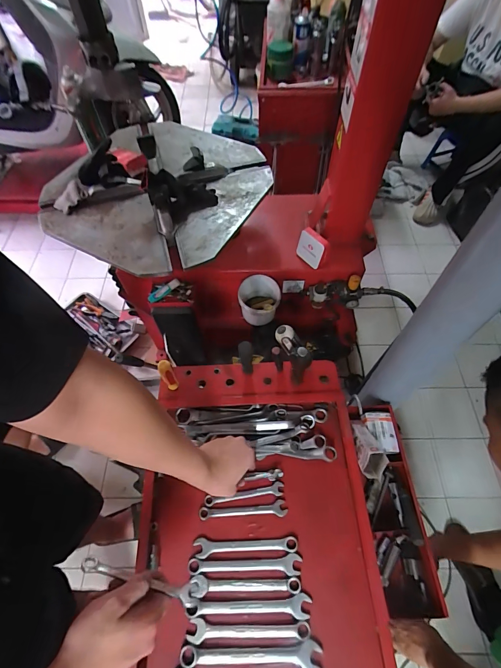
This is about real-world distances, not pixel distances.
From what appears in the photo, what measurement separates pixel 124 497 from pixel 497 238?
130.2 centimetres

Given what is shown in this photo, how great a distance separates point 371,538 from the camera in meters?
0.533

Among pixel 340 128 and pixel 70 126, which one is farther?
pixel 70 126

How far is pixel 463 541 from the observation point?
766 millimetres

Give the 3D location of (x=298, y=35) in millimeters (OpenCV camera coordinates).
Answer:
(178, -1097, 1232)

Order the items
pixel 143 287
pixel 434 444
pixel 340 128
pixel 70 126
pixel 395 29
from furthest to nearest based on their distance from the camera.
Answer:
pixel 70 126 → pixel 434 444 → pixel 143 287 → pixel 340 128 → pixel 395 29

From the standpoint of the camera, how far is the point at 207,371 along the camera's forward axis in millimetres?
662

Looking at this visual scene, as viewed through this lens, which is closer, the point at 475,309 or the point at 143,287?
the point at 475,309

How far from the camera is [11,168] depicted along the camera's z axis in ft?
6.579

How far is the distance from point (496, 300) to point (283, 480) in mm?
424

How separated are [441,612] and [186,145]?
1241 mm

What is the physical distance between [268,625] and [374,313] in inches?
53.96

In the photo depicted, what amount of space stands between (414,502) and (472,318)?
1.018ft

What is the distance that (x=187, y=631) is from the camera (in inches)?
19.23

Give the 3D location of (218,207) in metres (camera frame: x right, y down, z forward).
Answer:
(-0.088, -0.345, 0.913)

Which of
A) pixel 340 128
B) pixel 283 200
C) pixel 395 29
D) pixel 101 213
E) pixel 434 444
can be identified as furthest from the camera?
pixel 434 444

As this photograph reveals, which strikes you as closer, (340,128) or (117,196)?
(340,128)

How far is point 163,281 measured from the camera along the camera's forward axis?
1.053 metres

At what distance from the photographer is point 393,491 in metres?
0.575

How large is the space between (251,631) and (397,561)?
24.6cm

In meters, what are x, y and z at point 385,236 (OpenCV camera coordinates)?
(0.745, -0.540, 1.849)

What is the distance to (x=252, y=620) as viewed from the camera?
49.4 cm

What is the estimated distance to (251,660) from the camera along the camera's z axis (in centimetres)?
47.5
